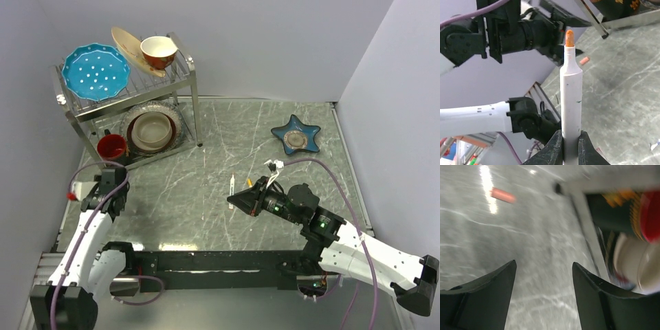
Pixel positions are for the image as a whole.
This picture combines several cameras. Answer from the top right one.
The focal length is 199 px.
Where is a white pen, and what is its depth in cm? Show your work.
Pixel: (570, 118)
Endpoints: (560, 105), (581, 105)
Span in the image = 581 - 560 = 21 px
Actual span ≈ 1.2 cm
Depth = focal length · actual span / span in the image = 199 · 1.2 / 21 = 11.4 cm
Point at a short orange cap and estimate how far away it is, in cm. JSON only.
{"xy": [585, 59], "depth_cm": 63.5}
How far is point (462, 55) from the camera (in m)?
0.336
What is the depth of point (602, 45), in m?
0.615
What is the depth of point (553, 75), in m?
0.736
